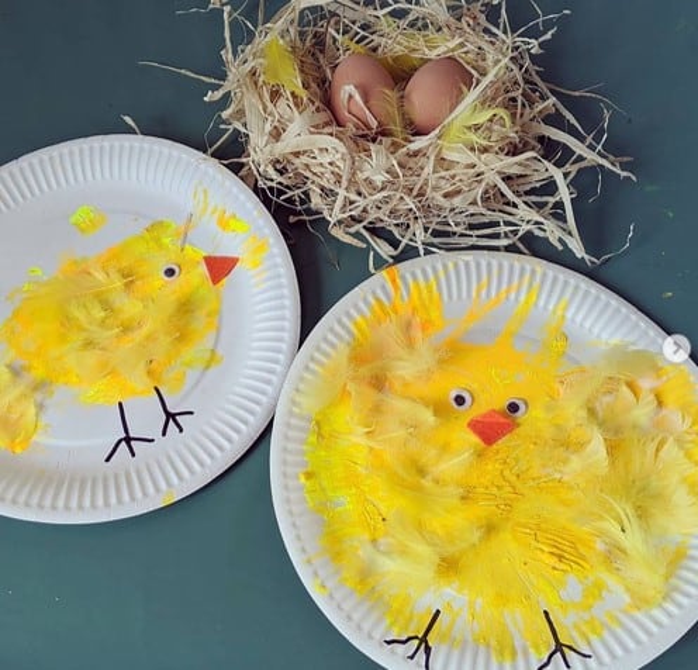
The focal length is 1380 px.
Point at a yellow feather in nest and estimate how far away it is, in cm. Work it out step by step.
Position in the image: (282, 66)
Edge pixels: (268, 40), (300, 96)
Span in pixels = sqrt((300 - 268)^2 + (96 - 40)^2) = 64 px
Actual span ≈ 4.3 cm
Depth = focal length * actual span / span in pixels = 1380 * 4.3 / 64 = 92.7 cm
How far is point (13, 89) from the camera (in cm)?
102.7
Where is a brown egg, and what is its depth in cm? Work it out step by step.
Position in the image: (435, 93)
Edge pixels: (414, 127), (456, 61)
Span in pixels = sqrt((456 - 414)^2 + (127 - 61)^2) = 78 px
Actual span ≈ 5.2 cm
Depth = focal length * actual span / span in pixels = 1380 * 5.2 / 78 = 92.0 cm
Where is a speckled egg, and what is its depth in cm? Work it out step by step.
Position in the image: (363, 89)
Edge pixels: (359, 54), (362, 128)
Span in pixels = sqrt((362 - 359)^2 + (128 - 54)^2) = 74 px
Actual span ≈ 4.9 cm
Depth = focal length * actual span / span in pixels = 1380 * 4.9 / 74 = 91.4 cm
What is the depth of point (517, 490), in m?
0.907
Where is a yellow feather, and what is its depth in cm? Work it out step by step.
Position in the image: (474, 125)
Edge pixels: (439, 138), (510, 114)
Span in pixels = sqrt((510 - 439)^2 + (138 - 114)^2) = 75 px
Actual span ≈ 4.8 cm
Depth = focal length * actual span / span in pixels = 1380 * 4.8 / 75 = 88.3 cm
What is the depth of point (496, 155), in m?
0.898
